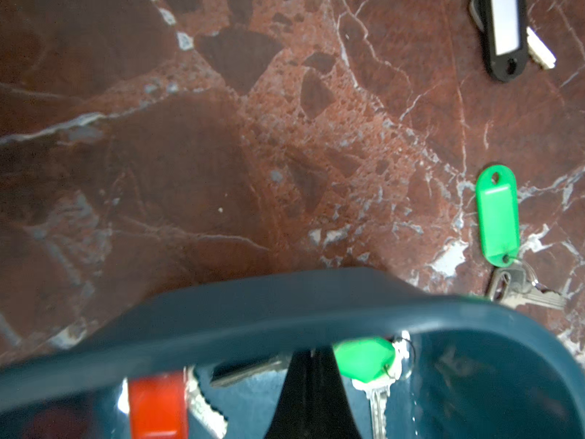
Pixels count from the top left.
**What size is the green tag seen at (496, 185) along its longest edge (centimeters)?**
It's about 4.9 centimeters long.

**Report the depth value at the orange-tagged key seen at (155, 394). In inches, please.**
The orange-tagged key seen at (155, 394) sits about 3.9 inches away.

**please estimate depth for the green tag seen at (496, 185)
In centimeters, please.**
About 12.3 centimeters from the camera.

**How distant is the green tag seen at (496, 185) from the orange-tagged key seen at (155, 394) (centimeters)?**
About 17.8 centimeters apart.

